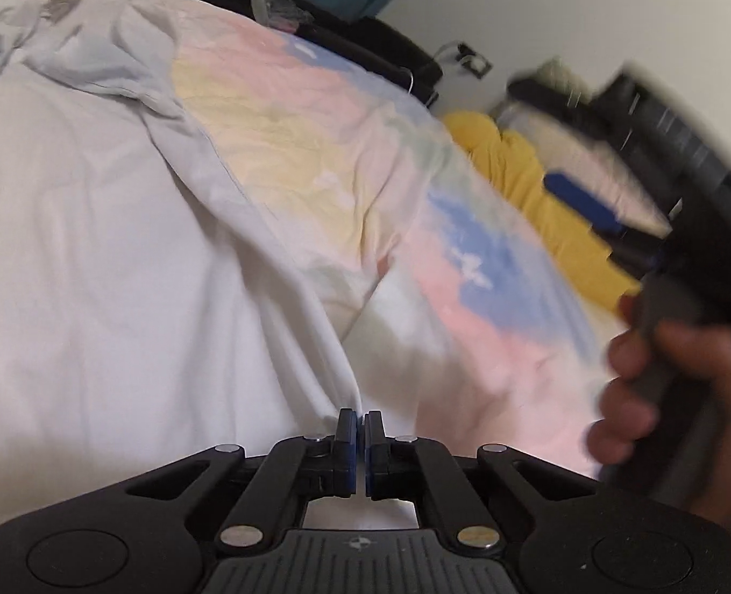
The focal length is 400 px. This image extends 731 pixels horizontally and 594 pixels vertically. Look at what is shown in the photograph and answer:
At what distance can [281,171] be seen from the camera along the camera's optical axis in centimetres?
35.6

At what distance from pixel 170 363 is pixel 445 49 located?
5.673ft

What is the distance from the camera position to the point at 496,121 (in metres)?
1.197

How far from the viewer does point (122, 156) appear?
22.1 cm

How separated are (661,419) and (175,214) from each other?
0.273 meters

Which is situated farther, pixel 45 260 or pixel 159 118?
pixel 159 118

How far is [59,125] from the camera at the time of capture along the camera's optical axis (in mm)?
196

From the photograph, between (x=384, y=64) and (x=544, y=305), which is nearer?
(x=544, y=305)

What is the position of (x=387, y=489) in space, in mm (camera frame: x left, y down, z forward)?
(-6, 49, 95)

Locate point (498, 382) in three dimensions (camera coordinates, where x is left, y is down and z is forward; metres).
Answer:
(-0.121, 0.077, 0.347)

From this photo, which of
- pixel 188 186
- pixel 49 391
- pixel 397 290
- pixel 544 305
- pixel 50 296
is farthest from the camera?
pixel 544 305

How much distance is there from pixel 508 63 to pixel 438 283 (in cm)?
133.5

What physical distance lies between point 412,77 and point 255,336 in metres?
1.380

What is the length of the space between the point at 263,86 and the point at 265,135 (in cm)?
14.6

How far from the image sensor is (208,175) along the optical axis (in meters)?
0.252

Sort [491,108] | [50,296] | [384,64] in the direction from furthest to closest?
[491,108], [384,64], [50,296]

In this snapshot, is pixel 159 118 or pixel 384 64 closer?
pixel 159 118

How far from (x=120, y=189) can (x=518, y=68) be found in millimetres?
1517

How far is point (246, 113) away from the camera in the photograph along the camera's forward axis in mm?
387

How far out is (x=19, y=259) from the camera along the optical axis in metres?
0.139

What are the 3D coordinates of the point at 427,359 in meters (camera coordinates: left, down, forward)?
(-0.046, 0.045, 0.290)

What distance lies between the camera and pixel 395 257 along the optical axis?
1.245ft

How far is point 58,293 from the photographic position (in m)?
0.147
